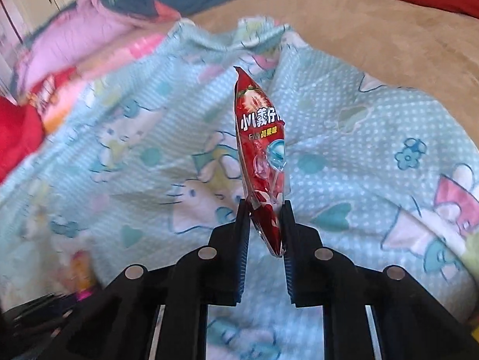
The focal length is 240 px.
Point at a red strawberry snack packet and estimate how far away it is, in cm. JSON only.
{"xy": [261, 135], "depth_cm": 11.9}
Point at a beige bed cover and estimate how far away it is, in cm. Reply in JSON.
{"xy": [402, 26], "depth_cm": 31.7}
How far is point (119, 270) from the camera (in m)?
0.159
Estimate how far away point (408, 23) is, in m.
0.320
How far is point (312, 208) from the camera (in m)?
0.159
